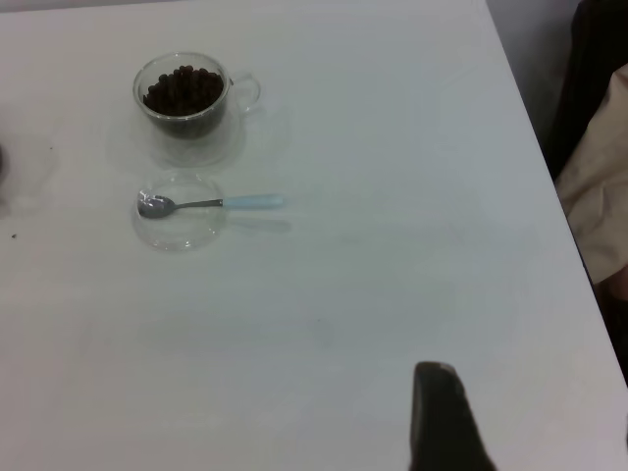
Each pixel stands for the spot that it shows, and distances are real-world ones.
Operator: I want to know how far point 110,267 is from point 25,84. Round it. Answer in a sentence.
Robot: Point 25,84 lies at a distance from point 110,267 of about 0.27 metres.
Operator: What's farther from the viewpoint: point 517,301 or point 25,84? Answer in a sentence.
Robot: Of the pair point 517,301 and point 25,84, the one farther out is point 25,84.
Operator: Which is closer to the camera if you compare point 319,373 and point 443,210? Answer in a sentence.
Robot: Between point 319,373 and point 443,210, the one more in the foreground is point 319,373.
